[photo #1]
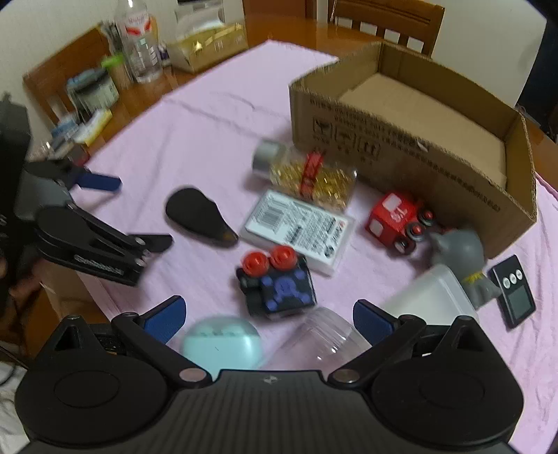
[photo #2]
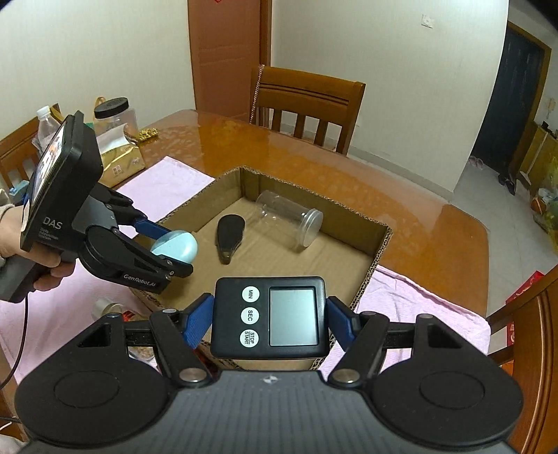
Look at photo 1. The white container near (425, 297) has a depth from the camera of 0.151 m.
